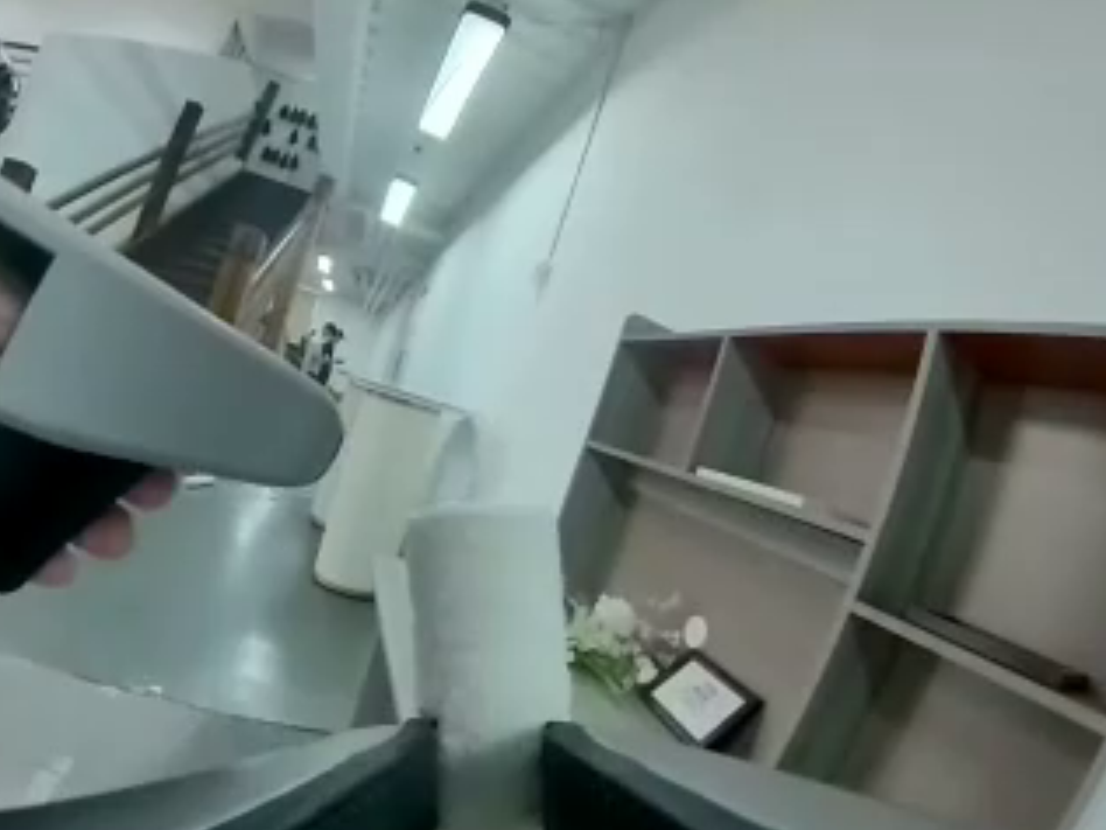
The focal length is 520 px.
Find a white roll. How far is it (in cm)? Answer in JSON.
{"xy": [484, 565], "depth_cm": 11.3}
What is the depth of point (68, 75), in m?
2.049
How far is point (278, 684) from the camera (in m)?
1.153
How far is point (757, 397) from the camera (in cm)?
72.3
